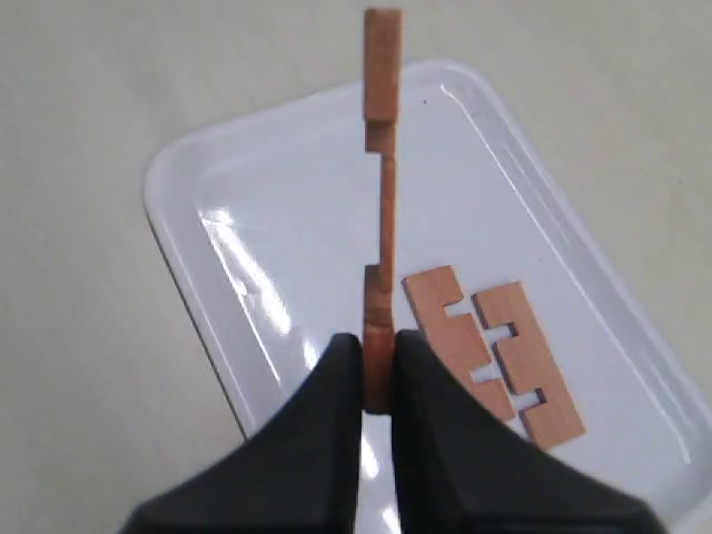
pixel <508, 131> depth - 0.31 metres.
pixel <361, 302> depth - 0.26 metres.
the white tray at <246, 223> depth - 0.26 metres.
